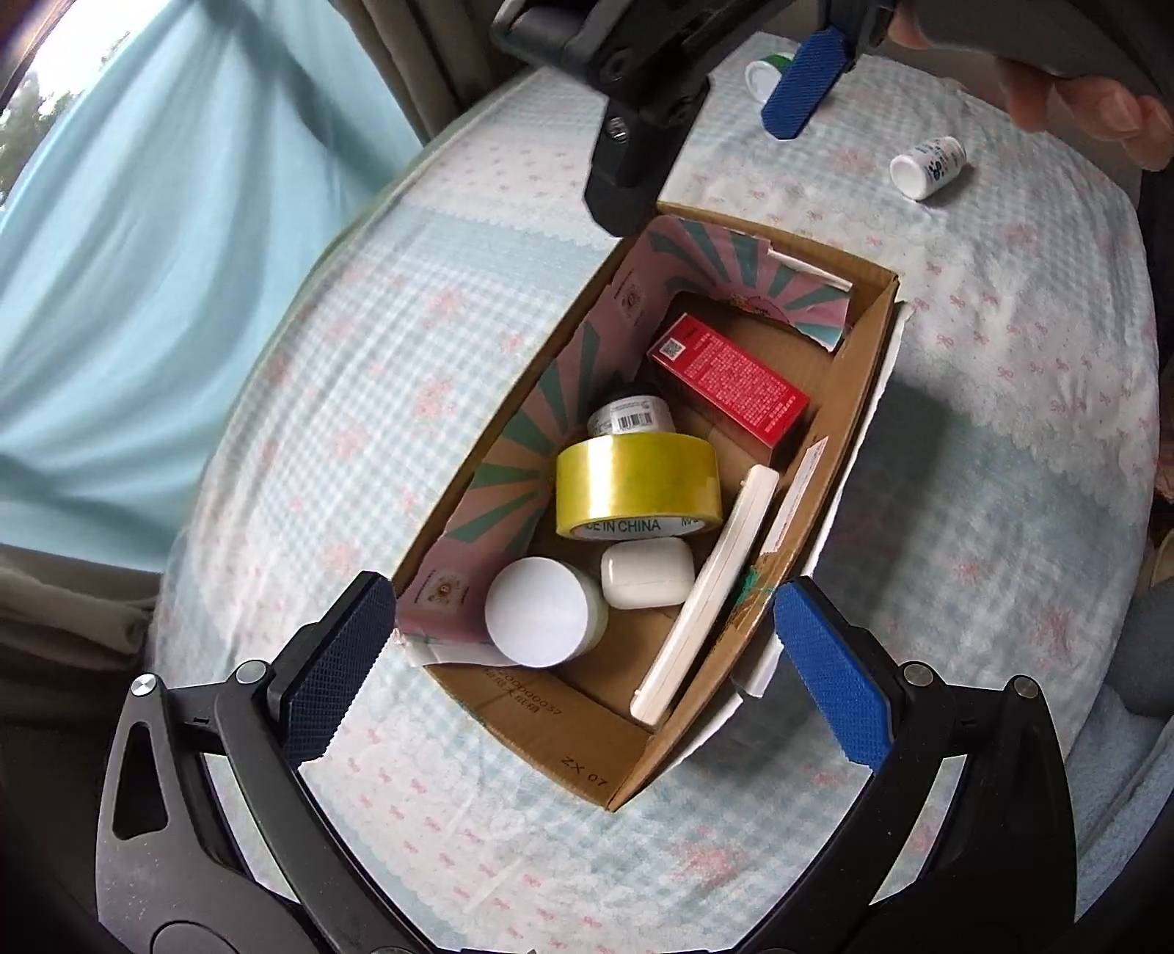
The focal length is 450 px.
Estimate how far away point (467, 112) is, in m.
0.579
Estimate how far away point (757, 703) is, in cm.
23.7
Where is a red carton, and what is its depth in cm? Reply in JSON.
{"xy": [734, 379], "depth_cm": 26.8}
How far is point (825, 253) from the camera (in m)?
0.211
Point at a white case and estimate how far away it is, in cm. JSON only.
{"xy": [650, 573], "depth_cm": 25.5}
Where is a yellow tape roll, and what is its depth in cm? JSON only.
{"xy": [635, 481], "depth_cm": 22.5}
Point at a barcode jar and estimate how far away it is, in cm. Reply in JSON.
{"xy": [632, 417], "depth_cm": 27.1}
